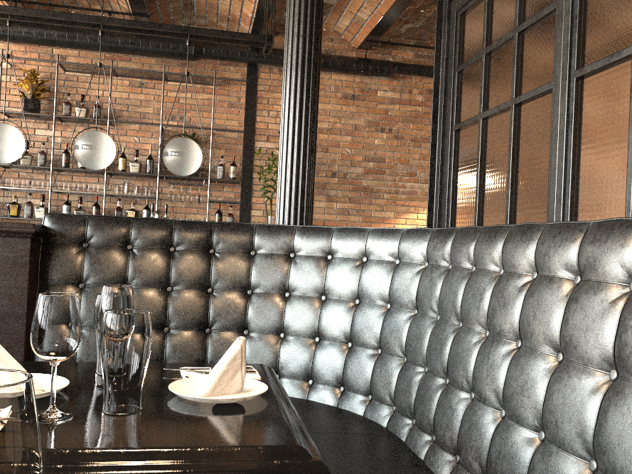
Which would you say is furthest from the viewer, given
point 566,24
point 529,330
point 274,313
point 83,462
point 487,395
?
point 274,313

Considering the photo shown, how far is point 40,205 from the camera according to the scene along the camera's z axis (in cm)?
702

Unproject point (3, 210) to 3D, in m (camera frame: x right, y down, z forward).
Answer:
(-3.51, -0.30, 7.17)

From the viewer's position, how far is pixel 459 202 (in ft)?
10.4

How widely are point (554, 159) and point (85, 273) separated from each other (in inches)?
75.8

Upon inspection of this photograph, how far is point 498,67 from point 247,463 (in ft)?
7.47

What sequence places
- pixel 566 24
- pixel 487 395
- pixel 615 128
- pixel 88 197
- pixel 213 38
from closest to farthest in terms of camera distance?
pixel 487 395
pixel 615 128
pixel 566 24
pixel 213 38
pixel 88 197

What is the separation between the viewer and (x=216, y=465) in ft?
3.55

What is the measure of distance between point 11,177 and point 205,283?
541 cm

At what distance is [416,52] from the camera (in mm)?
7632

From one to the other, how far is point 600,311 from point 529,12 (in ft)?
5.67

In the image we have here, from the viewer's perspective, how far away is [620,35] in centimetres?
198

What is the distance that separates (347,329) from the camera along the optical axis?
251cm

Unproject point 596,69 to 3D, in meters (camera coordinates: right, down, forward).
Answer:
(0.93, -0.55, 2.08)

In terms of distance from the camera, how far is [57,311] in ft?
3.99

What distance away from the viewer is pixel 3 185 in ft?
23.3

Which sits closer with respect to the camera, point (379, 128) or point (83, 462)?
point (83, 462)

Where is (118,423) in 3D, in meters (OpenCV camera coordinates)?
(-0.38, 0.36, 1.24)

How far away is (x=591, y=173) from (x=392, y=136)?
18.2ft

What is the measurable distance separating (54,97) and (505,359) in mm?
6940

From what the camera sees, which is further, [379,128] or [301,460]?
[379,128]

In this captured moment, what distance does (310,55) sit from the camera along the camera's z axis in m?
3.32

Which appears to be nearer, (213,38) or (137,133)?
(213,38)
